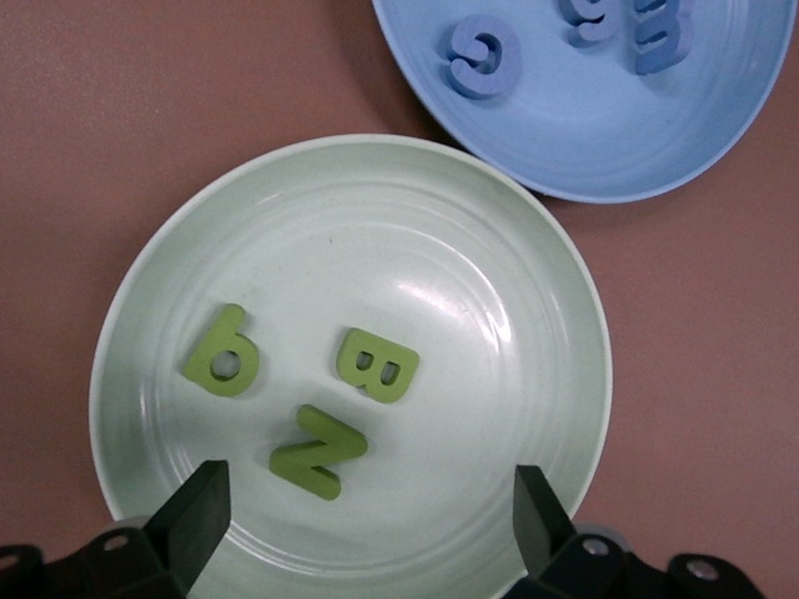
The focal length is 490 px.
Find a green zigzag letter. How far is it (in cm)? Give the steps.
Pixel: (301, 462)
Endpoints: (298, 485), (338, 421)
Span in pixels = sqrt((338 - 298)^2 + (485 - 421)^2) = 75 px
Actual span: about 3.0 cm
Depth = focal length * actual span / span in pixels = 490 * 3.0 / 75 = 19.6 cm
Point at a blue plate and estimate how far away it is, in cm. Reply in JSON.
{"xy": [587, 130], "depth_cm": 21.8}
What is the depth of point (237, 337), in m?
0.180
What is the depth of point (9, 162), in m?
0.168
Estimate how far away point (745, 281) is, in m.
0.252
